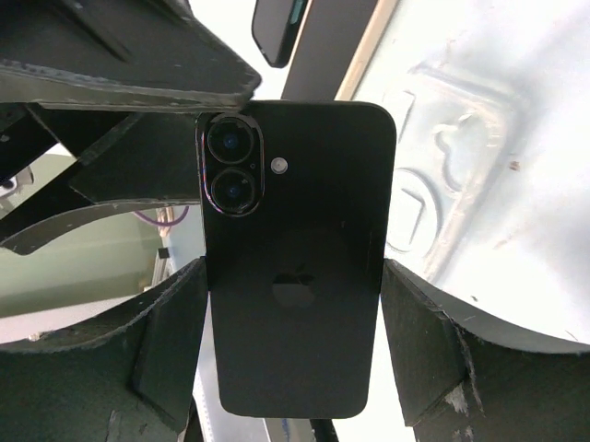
what is distance between the surface at 121,237 and the surface at 276,129
Round it.
Answer: 205cm
how far away is the surface at 147,237 from the camera in this shot
Round it.
Answer: 202cm
distance camera the surface at 483,347
Round it.
Answer: 7cm
Could you estimate how far the surface at 121,237 is from the camera? Round it.
Answer: 194cm
Range to the surface at 200,93? Round it.
Answer: 10cm
The surface at 322,385 is how far from the camera? Round it.
Answer: 16cm
What's the depth of the surface at 157,144 in this frame? Round it.
Answer: 17cm
What's the depth of the surface at 276,129 in this frame? Round it.
Answer: 12cm
